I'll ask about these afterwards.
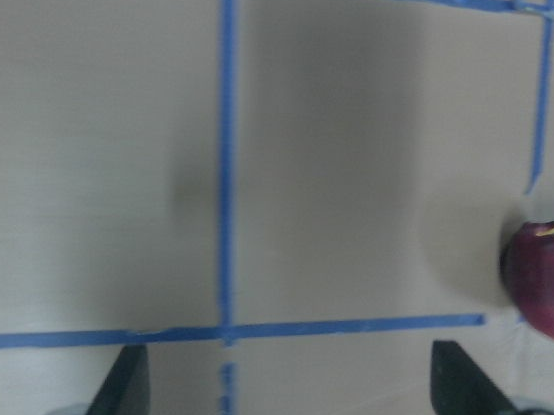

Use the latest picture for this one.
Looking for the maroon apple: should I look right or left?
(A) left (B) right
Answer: B
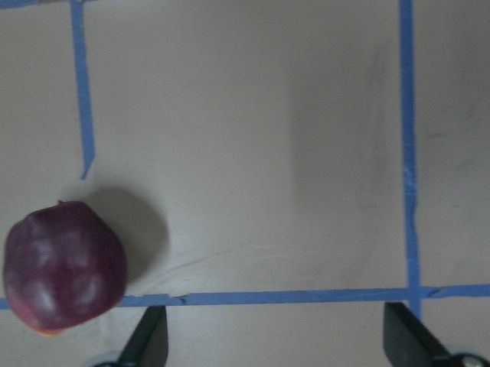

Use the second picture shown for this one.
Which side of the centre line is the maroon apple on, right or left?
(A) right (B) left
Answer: B
